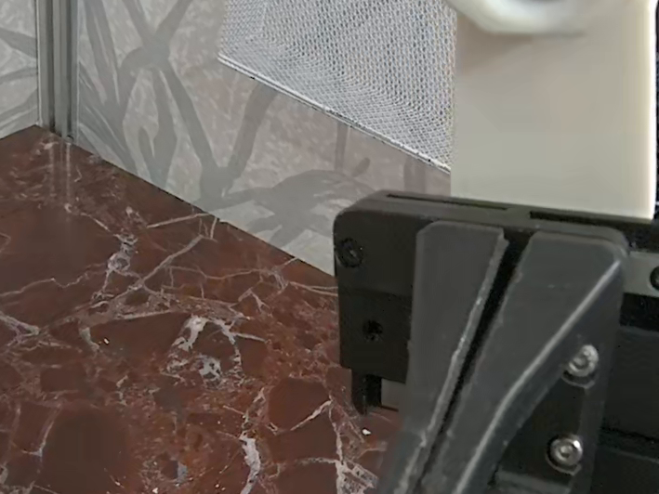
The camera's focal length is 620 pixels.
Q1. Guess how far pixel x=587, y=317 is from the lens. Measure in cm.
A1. 12.1 centimetres from the camera.

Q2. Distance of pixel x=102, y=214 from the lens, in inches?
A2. 28.9 inches.

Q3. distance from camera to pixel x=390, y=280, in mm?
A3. 160 millimetres.

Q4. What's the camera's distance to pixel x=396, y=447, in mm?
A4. 101 millimetres from the camera.

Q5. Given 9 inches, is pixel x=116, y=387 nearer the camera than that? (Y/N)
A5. N.

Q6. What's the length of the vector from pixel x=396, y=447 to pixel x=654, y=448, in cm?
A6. Best guess: 8.3 centimetres.

